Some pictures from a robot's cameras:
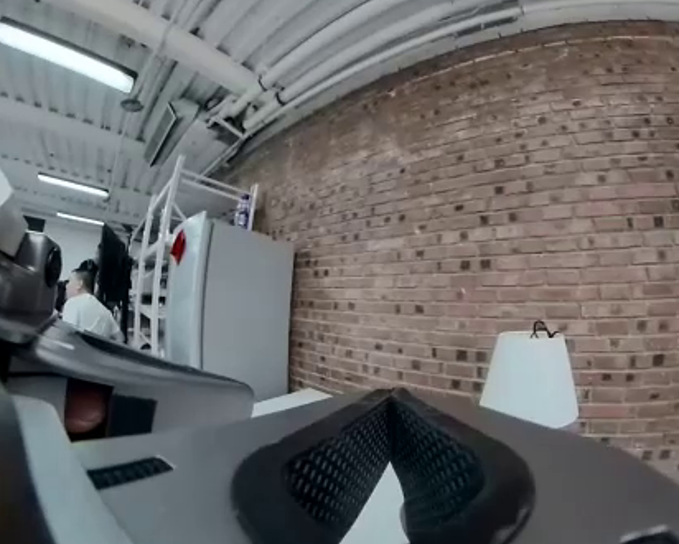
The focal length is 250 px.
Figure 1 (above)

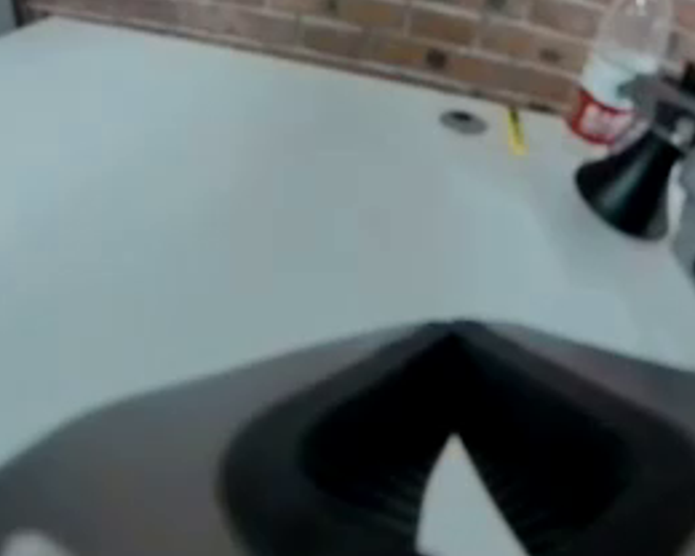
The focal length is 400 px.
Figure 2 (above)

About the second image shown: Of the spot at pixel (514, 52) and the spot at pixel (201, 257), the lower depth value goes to the spot at pixel (201, 257).
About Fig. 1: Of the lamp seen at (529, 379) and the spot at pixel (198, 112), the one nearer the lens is the lamp seen at (529, 379).
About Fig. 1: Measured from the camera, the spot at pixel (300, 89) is 142.9 cm away.
